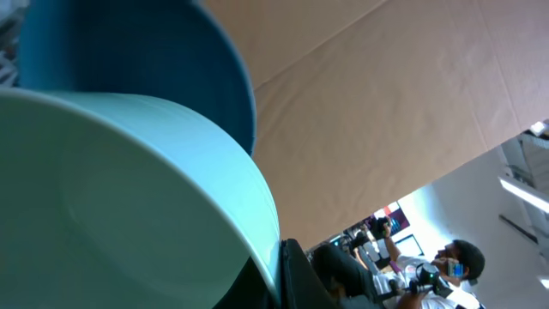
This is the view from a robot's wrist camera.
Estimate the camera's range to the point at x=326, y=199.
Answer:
67.1 centimeters.
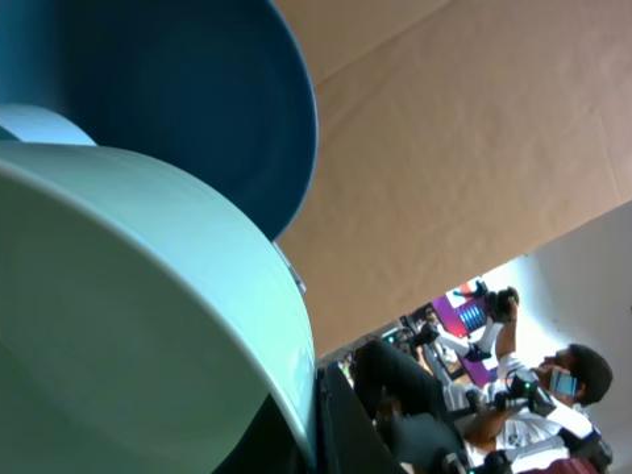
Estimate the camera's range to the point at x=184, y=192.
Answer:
8.5 centimeters.
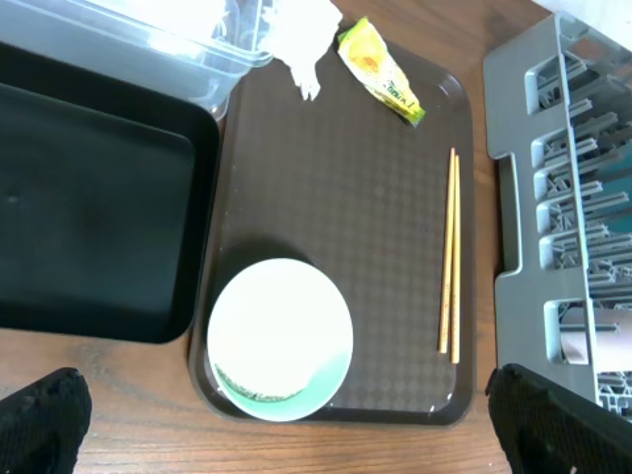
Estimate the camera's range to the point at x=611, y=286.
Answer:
58.8 centimeters.
